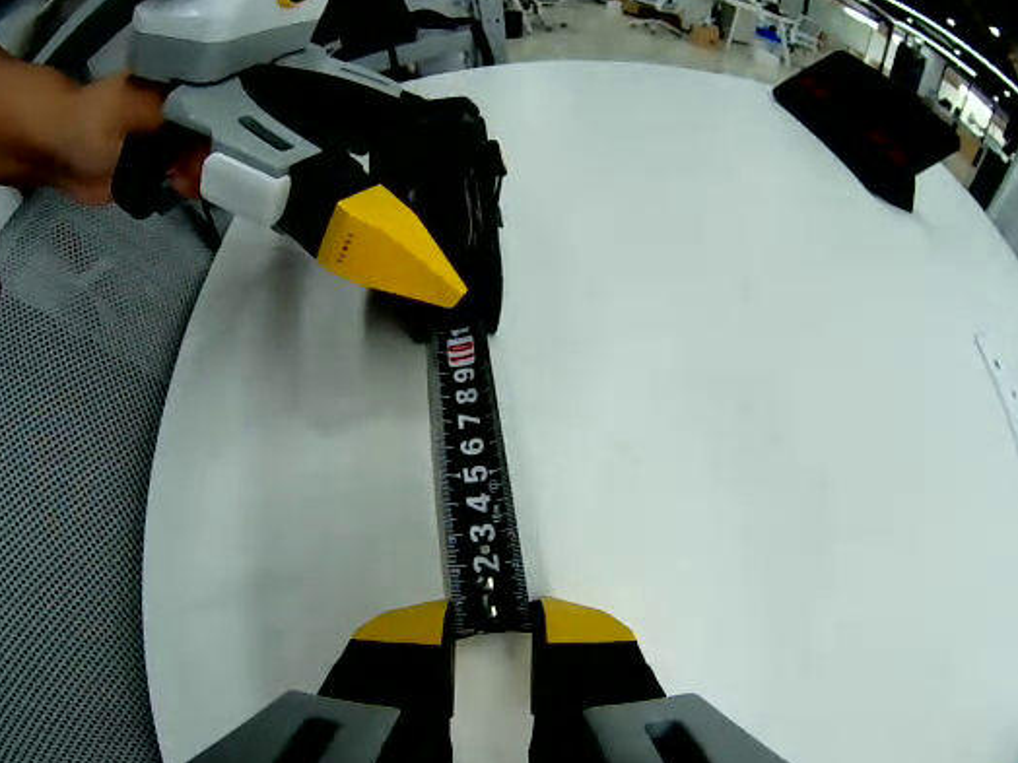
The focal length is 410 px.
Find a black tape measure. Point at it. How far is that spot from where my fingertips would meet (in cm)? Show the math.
Where the fingertips would meet: at (505, 586), depth ≈ 12.5 cm
Black tape measure: at (486, 587), depth ≈ 10.7 cm
Forward = object depth - fingertip depth = 10.7 - 12.5 = -1.8 cm
Right of the fingertips ≈ -0.6 cm
Down from the fingertips ≈ -0.9 cm
Total distance = sqrt(forward^2 + right^2 + down^2) = sqrt((-1.8)^2 + (-0.6)^2 + (-0.9)^2) = 2.1 cm
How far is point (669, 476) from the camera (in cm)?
14.1
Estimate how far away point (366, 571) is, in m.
0.136
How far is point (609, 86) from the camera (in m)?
0.303
